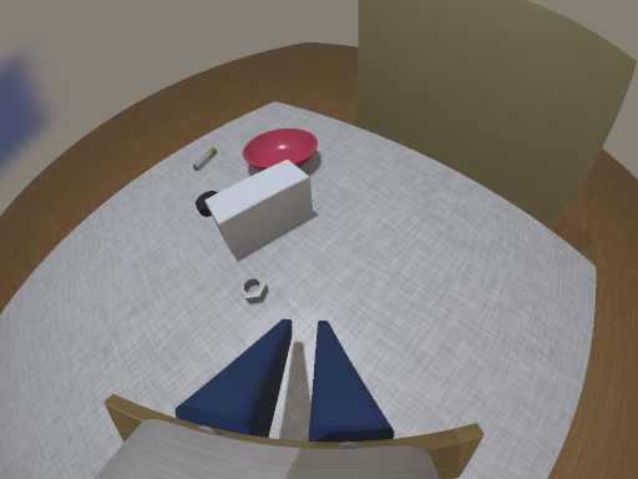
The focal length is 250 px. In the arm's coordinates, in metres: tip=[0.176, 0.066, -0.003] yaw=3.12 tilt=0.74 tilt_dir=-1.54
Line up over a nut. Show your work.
Nut: pixel (253, 282)
Where the gripper would land if it went straight down: (308, 341)
Gap right in the picture ~ -0.046 m
Gap up in the picture ~ 0.044 m
Picture right, in the arm's axes = (cos(yaw), sin(yaw)) = (cos(3.12), sin(3.12)) = (-1.000, 0.022)
Picture up, in the arm's axes = (-sin(yaw), cos(yaw)) = (-0.022, -1.000)
Move = gap right * picture right + gap up * picture up = -0.046 * (-1.000, 0.022) + 0.044 * (-0.022, -1.000) = (0.045, -0.045) m
Target = tip + move = (0.176, 0.066) + (0.045, -0.045) = (0.221, 0.021) m
Length of the move = sqrt(0.045**2 + (-0.045)**2) = 0.064 m
Already lined up (within 0.02 m)? 0.064 >= 0.02, so no
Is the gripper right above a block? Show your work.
Block: pixel (262, 206)
Where the gripper would land if it went straight down: (308, 341)
Gap right in the picture ~ -0.039 m
Gap up in the picture ~ 0.091 m
Picture right, in the arm's axes = (cos(yaw), sin(yaw)) = (cos(3.12), sin(3.12)) = (-1.000, 0.022)
Picture up, in the arm's axes = (-sin(yaw), cos(yaw)) = (-0.022, -1.000)
Move = gap right * picture right + gap up * picture up = -0.039 * (-1.000, 0.022) + 0.091 * (-0.022, -1.000) = (0.037, -0.092) m
Target = tip + move = (0.176, 0.066) + (0.037, -0.092) = (0.213, -0.026) m
Length of the move = sqrt(0.037**2 + (-0.092)**2) = 0.099 m
Lined up (within 0.02 m)? 0.099 >= 0.02, so no
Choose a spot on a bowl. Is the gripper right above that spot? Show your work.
Bowl: pixel (280, 147)
Where the gripper would land if it went straight down: (308, 341)
Gap right in the picture ~ -0.050 m
Gap up in the picture ~ 0.238 m
Picture right, in the arm's axes = (cos(yaw), sin(yaw)) = (cos(3.12), sin(3.12)) = (-1.000, 0.022)
Picture up, in the arm's axes = (-sin(yaw), cos(yaw)) = (-0.022, -1.000)
Move = gap right * picture right + gap up * picture up = -0.050 * (-1.000, 0.022) + 0.238 * (-0.022, -1.000) = (0.045, -0.239) m
Target = tip + move = (0.176, 0.066) + (0.045, -0.239) = (0.221, -0.173) m
Length of the move = sqrt(0.045**2 + (-0.239)**2) = 0.243 m
Lined up (within 0.02 m)? 0.243 >= 0.02, so no
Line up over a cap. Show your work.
Cap: pixel (202, 205)
Where the gripper would land if it went straight down: (308, 341)
Gap right in the picture ~ -0.119 m
Gap up in the picture ~ 0.126 m
Picture right, in the arm's axes = (cos(yaw), sin(yaw)) = (cos(3.12), sin(3.12)) = (-1.000, 0.022)
Picture up, in the arm's axes = (-sin(yaw), cos(yaw)) = (-0.022, -1.000)
Move = gap right * picture right + gap up * picture up = -0.119 * (-1.000, 0.022) + 0.126 * (-0.022, -1.000) = (0.116, -0.129) m
Target = tip + move = (0.176, 0.066) + (0.116, -0.129) = (0.292, -0.063) m
Length of the move = sqrt(0.116**2 + (-0.129)**2) = 0.173 m
Already lined up (within 0.02 m)? 0.173 >= 0.02, so no
